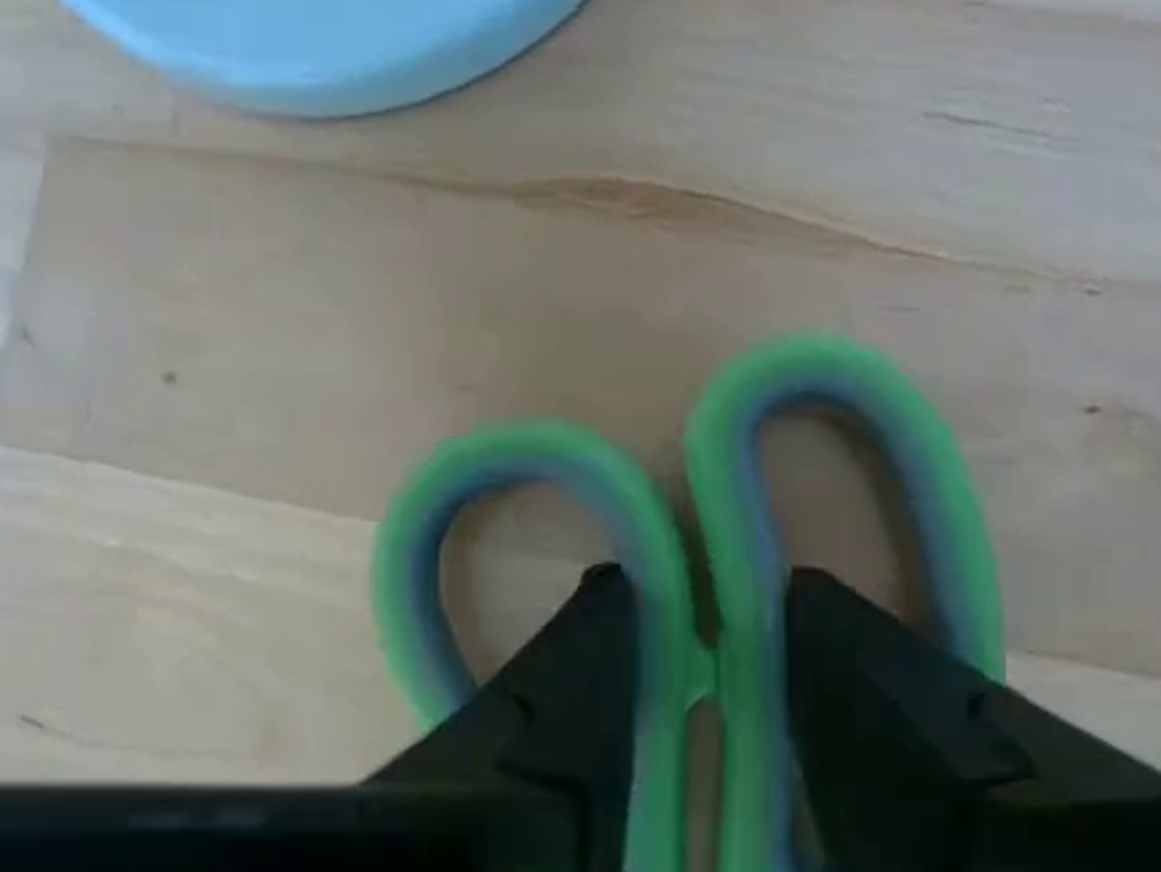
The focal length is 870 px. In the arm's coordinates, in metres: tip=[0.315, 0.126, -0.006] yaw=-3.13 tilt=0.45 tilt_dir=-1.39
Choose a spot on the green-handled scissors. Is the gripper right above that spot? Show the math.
Green-handled scissors: pixel (670, 549)
Spot straight below the gripper: (687, 605)
Gap right in the picture ≈ -0.002 m
Gap up in the picture ≈ 0.007 m
Picture right, in the arm's axes = (cos(yaw), sin(yaw)) = (cos(-3.13), sin(-3.13)) = (-1.000, -0.012)
Picture up, in the arm's axes = (-sin(yaw), cos(yaw)) = (0.012, -1.000)
Move = gap right * picture right + gap up * picture up = -0.002 * (-1.000, -0.012) + 0.007 * (0.012, -1.000) = (0.002, -0.007) m
Goal = tip + move = (0.315, 0.126) + (0.002, -0.007) = (0.317, 0.119) m
Distance to move = sqrt(0.002^2 + (-0.007)^2) = 0.007 m
Lined up (within 0.02 m)? 0.007 < 0.02, so yes
